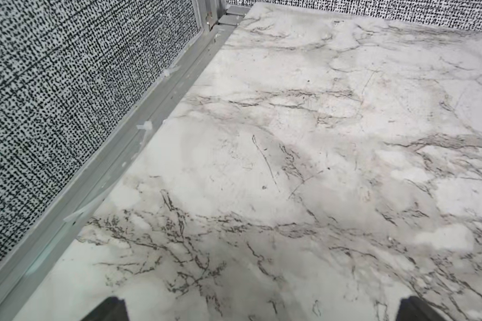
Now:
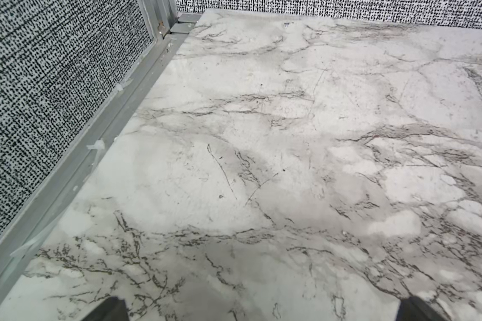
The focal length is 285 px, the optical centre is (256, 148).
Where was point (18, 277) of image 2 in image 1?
[72, 240]
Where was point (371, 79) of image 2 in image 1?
[424, 85]
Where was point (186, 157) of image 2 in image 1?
[231, 145]
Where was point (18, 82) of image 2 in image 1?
[79, 58]
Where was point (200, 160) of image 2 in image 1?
[244, 149]
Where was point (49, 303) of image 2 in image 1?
[98, 269]
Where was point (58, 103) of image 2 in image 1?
[112, 83]
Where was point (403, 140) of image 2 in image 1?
[457, 151]
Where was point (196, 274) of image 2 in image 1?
[237, 260]
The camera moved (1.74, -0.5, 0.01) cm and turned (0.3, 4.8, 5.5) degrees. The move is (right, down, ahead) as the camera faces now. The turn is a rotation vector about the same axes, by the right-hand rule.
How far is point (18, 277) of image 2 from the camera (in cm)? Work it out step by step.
Same point in image 1: (72, 240)
Lens distortion: small, but non-square pixels can throw off triangulation
Depth by eye ≈ 18.6 cm
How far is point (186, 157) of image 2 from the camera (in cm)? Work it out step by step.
Same point in image 1: (231, 145)
Lens distortion: small
Without the rotation = (231, 145) rotated by (-0.3, -4.8, -5.5) degrees = (207, 150)
Parallax in x = 207 - 186 = 21 px
Pixels from centre = 207 - 256 = -49 px
Depth = (focal length × move right - pixels from centre × move ahead) / parallax = (285 × 1.74 - (-49) × 0.01) / 21 = (495.9 - (-0.49)) / 21 = 496.39 / 21 = 23.6 cm
